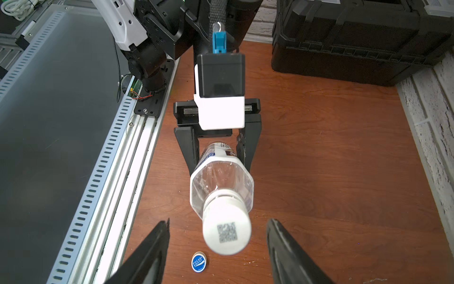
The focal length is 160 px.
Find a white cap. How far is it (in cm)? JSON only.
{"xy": [226, 220], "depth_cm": 8.8}
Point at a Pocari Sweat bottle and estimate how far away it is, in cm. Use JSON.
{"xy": [221, 195], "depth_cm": 9.9}
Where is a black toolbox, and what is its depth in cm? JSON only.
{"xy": [357, 40], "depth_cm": 39.4}
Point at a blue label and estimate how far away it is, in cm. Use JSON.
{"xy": [199, 262], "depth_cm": 32.7}
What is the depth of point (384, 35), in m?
0.375
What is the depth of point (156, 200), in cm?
37.3
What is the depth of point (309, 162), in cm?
41.2
